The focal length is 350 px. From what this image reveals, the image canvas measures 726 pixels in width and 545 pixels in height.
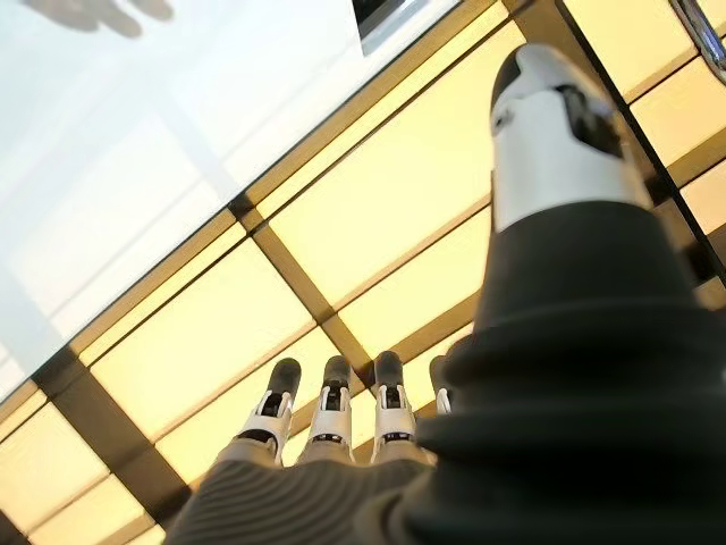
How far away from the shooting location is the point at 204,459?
778mm

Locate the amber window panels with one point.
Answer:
(374, 227)

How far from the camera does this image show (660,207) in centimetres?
60.0
